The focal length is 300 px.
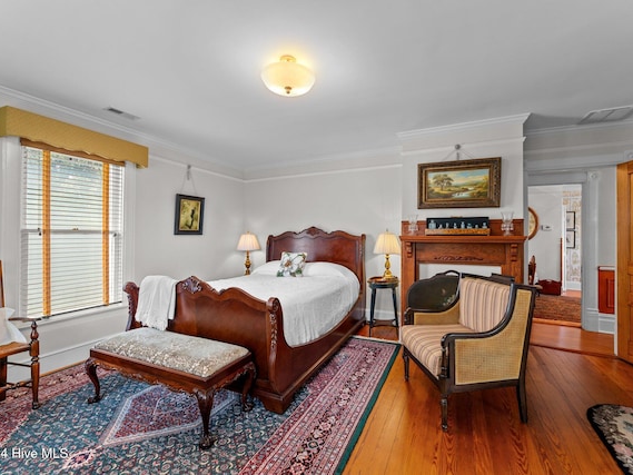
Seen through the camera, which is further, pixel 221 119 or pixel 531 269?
pixel 531 269

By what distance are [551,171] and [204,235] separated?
4.99 meters

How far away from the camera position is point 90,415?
2.20m

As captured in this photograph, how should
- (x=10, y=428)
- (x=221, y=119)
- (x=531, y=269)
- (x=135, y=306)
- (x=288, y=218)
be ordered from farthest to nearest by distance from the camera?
(x=531, y=269) > (x=288, y=218) > (x=221, y=119) > (x=135, y=306) > (x=10, y=428)

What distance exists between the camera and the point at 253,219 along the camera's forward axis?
18.0 ft

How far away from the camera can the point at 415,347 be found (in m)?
2.44

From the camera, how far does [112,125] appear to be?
3.53m

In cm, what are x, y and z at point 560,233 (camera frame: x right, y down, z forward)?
(584, -11, 697)

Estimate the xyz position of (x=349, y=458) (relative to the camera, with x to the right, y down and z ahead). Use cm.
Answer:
(20, 131, 175)

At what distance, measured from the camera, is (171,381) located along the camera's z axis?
2.03 metres

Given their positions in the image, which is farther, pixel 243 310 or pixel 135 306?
pixel 135 306

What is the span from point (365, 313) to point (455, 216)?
195cm

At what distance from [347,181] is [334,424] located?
3436mm

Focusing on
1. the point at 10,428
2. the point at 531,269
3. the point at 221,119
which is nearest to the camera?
the point at 10,428

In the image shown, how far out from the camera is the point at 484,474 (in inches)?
63.4

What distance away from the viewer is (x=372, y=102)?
296 cm

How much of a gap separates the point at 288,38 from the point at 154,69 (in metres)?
1.19

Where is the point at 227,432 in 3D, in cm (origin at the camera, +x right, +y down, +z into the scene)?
(-60, 131, 201)

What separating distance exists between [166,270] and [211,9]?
336 centimetres

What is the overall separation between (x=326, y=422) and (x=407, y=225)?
2505mm

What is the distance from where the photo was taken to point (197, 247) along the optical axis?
467 centimetres

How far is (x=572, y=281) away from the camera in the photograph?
6.99 meters

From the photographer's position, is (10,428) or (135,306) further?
(135,306)
